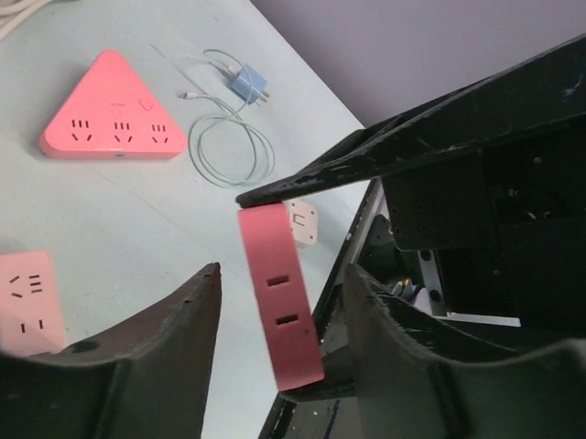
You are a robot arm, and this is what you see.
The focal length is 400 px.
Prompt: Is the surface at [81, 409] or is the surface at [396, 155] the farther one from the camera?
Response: The surface at [396, 155] lies farther out.

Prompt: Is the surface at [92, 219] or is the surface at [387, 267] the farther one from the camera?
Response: The surface at [387, 267] lies farther out.

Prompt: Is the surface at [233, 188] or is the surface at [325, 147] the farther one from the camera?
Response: The surface at [325, 147] lies farther out.

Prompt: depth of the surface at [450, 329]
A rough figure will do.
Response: About 8 centimetres from the camera.

